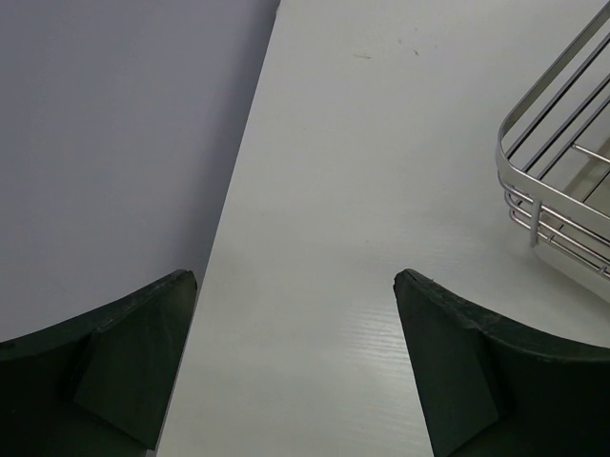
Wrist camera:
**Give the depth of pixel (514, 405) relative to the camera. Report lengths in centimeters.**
6.5

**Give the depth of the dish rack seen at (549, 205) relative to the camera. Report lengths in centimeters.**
15.6

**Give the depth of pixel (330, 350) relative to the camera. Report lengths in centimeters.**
29.2

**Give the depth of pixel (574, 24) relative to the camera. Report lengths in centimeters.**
32.3

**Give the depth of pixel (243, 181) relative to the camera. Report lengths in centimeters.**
39.0

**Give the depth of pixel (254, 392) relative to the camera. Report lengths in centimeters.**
30.0

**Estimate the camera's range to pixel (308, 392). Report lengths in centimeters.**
28.6

